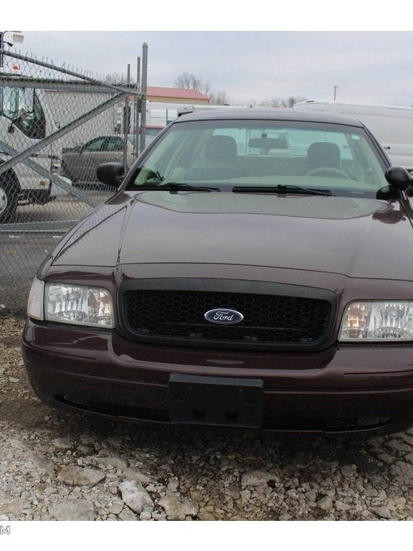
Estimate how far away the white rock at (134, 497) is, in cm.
261.7
